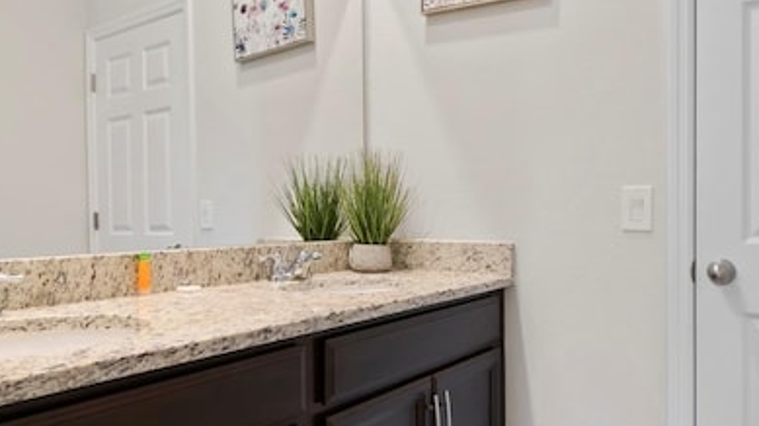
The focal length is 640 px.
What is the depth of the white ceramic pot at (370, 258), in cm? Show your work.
Edge pixels: (347, 258), (392, 259)
Actual span ~ 14.5 cm
Span in pixels = sqrt((392 - 347)**2 + (259 - 258)**2) = 45 px
Distance = focal length * actual span / span in pixels = 640 * 14.5 / 45 = 206.2 cm
